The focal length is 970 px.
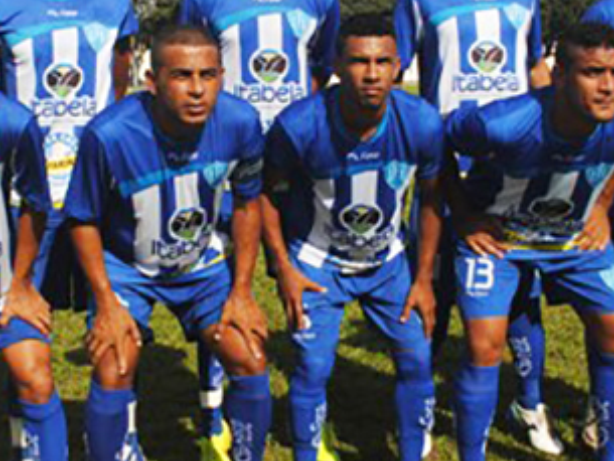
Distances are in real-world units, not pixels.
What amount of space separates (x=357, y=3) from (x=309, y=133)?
6231cm

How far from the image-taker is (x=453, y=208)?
15.9 feet

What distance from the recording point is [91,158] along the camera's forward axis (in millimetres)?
4127

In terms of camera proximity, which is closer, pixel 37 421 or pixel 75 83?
pixel 37 421

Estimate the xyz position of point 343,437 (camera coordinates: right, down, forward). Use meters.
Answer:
(0.20, 1.19, 5.66)

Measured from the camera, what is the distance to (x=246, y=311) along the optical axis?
4.39 meters

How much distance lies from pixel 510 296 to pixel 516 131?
797mm

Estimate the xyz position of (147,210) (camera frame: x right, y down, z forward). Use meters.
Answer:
(-0.71, -0.09, 4.30)

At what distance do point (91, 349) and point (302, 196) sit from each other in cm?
123

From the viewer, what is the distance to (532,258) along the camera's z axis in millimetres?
4774

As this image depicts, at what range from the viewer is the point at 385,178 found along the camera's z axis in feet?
14.9

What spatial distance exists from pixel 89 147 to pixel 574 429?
335 centimetres

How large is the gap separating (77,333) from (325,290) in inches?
146

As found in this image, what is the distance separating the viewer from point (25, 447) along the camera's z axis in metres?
4.80

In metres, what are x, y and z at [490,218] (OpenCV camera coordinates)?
(0.87, -0.06, 4.76)

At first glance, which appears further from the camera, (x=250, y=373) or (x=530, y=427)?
(x=530, y=427)

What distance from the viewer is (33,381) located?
411cm

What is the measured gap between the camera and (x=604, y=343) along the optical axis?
15.6ft

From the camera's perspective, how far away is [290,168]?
4.57 metres

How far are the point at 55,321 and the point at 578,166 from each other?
4789 millimetres
